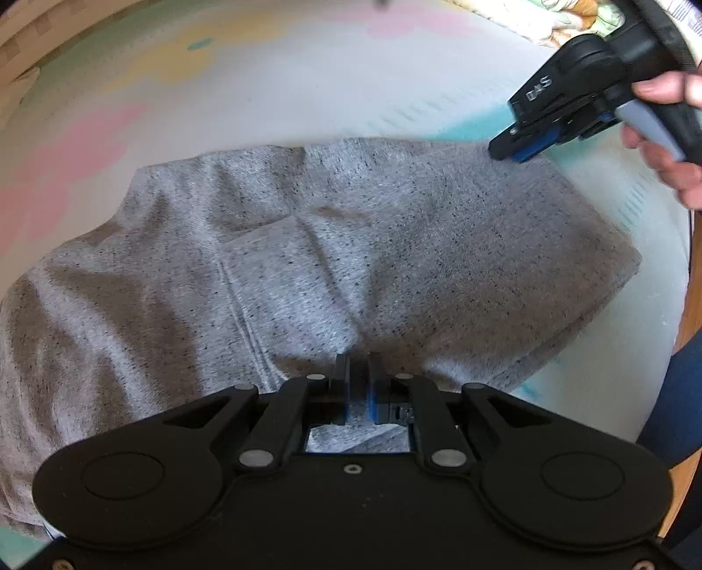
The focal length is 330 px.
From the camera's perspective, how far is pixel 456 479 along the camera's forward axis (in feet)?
0.17

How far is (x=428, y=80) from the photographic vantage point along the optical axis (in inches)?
12.88

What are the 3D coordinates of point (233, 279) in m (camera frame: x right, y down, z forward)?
(-0.071, -0.005, 0.182)

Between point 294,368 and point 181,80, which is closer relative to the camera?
point 294,368

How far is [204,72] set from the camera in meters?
0.34

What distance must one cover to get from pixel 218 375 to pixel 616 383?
0.26 metres

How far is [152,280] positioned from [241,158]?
0.366 feet

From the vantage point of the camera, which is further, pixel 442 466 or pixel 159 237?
pixel 159 237

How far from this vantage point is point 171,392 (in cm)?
15.1

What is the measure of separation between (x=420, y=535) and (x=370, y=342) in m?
0.12

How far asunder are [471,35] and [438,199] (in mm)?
477

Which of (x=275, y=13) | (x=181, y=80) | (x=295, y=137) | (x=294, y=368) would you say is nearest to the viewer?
(x=294, y=368)

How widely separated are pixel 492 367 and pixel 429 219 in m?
0.09

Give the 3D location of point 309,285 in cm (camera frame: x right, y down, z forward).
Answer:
(-2.5, -0.1, 17.5)

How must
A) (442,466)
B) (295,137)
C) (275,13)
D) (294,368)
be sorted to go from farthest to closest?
(275,13)
(295,137)
(294,368)
(442,466)

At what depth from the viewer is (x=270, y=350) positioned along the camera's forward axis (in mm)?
162

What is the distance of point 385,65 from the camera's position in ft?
1.12

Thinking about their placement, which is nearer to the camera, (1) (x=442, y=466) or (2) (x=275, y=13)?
(1) (x=442, y=466)

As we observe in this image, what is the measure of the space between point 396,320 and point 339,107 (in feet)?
0.75

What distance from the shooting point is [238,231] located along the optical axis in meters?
0.20

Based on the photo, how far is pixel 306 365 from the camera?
6.15 inches

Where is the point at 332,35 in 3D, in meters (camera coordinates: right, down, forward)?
(-0.035, -0.382, 0.391)

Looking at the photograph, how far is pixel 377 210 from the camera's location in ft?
0.65
